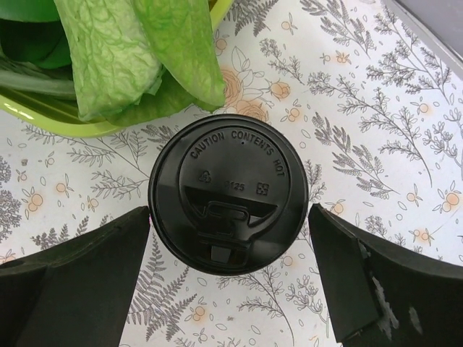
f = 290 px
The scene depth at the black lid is 14.5 centimetres.
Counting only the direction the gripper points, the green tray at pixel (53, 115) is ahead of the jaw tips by 7.6 centimetres.
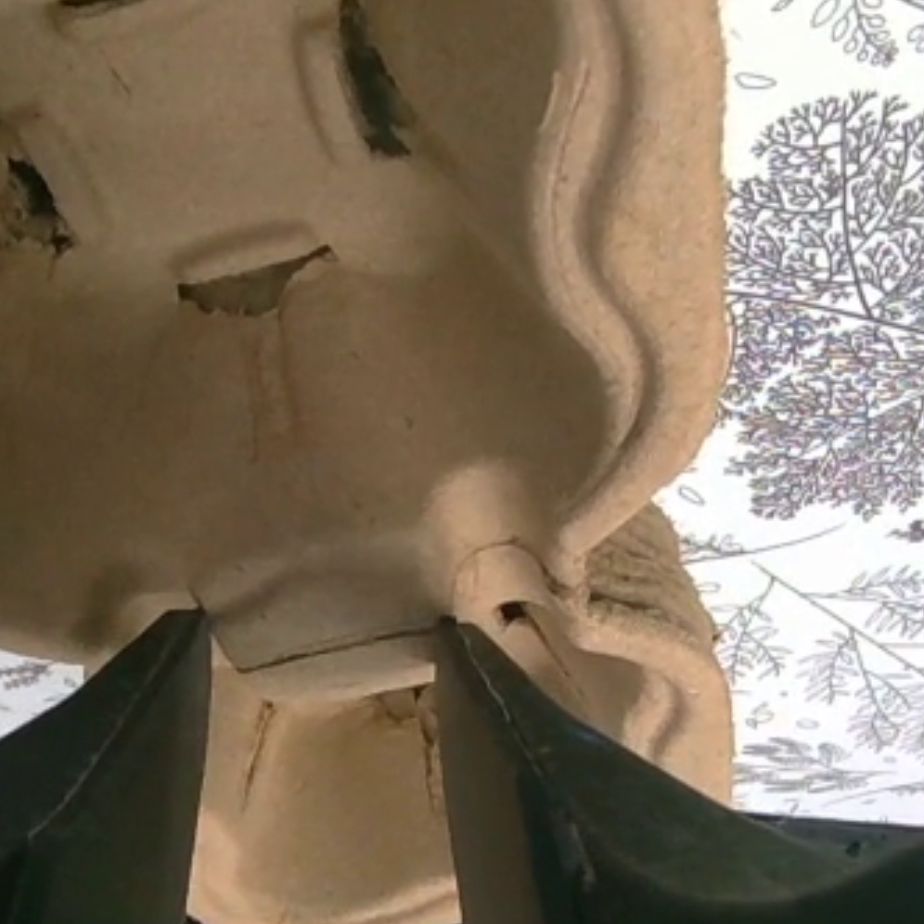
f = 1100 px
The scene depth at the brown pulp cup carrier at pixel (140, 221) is 14.9 centimetres.
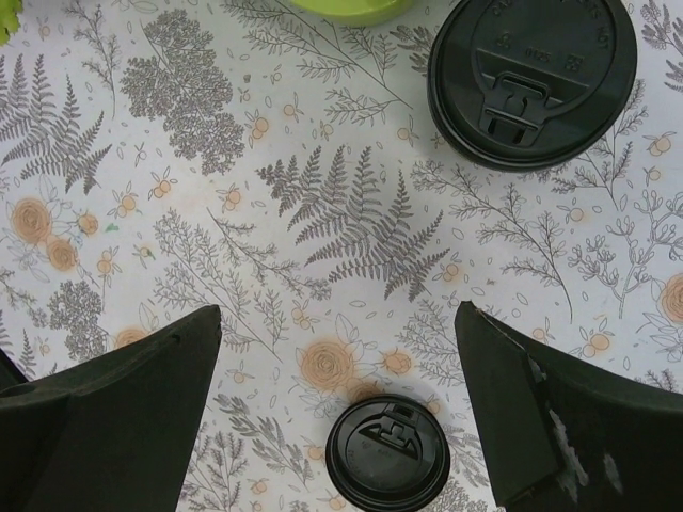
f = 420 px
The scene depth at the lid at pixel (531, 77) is 18.3 centimetres.
